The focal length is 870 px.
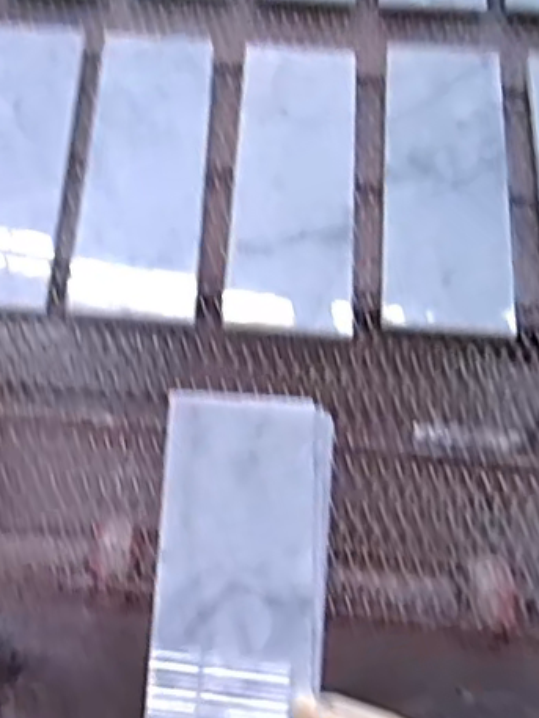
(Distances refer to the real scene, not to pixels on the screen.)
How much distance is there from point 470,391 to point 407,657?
0.787 meters

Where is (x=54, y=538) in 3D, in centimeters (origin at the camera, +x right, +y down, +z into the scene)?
(-16.1, 13.4, 63.1)

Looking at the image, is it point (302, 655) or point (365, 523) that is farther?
point (365, 523)

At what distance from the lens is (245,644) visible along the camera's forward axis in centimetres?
56.4

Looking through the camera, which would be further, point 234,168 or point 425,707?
point 425,707

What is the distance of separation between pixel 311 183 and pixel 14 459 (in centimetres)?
36.0

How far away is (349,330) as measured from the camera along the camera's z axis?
739mm

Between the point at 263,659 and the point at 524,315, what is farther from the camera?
the point at 524,315

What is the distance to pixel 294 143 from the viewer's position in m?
0.822

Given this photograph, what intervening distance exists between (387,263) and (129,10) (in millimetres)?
395

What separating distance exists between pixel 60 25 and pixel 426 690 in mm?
1086

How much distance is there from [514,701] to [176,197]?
98.9cm

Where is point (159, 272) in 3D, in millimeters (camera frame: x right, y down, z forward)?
(-95, -72, 743)

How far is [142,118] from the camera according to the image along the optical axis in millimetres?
827

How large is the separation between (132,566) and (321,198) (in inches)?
14.49

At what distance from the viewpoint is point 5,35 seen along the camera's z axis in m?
0.862

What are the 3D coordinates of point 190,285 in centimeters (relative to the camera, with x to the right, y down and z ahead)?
(-6.8, -6.1, 74.0)

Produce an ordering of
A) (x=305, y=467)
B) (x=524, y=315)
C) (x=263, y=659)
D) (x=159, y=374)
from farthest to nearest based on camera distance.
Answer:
(x=524, y=315), (x=159, y=374), (x=305, y=467), (x=263, y=659)

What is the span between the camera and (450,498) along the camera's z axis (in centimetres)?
68.3

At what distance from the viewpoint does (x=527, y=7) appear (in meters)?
0.999

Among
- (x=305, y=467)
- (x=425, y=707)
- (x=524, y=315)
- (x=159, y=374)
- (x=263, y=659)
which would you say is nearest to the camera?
(x=263, y=659)

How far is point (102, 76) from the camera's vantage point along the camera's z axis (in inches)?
33.55

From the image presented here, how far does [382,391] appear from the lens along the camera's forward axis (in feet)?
2.382
